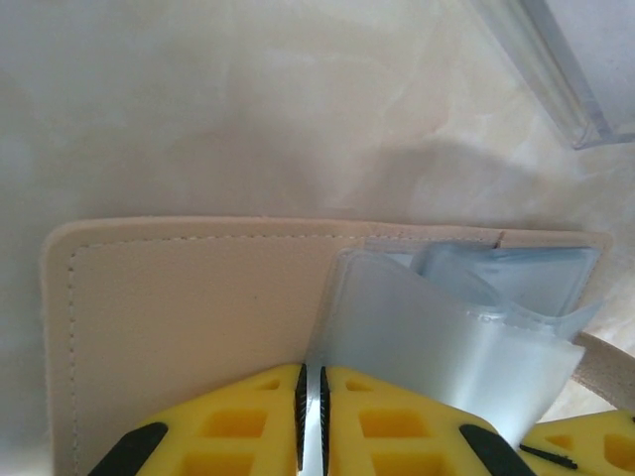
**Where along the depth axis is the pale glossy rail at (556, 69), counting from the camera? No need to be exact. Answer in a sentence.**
The pale glossy rail at (556, 69) is at a depth of 9 centimeters.

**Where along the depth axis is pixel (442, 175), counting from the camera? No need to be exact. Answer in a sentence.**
Pixel (442, 175) is at a depth of 9 centimeters.

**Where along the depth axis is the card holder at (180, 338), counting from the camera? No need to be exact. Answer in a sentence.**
The card holder at (180, 338) is at a depth of 8 centimeters.

